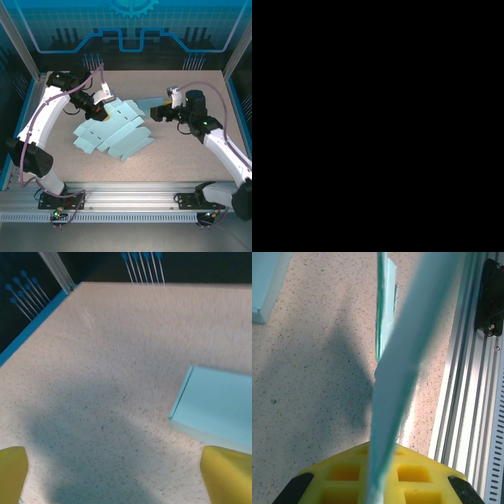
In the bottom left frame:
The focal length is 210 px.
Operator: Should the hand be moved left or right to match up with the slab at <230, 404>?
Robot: right
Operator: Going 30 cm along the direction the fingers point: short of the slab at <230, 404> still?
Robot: Nope
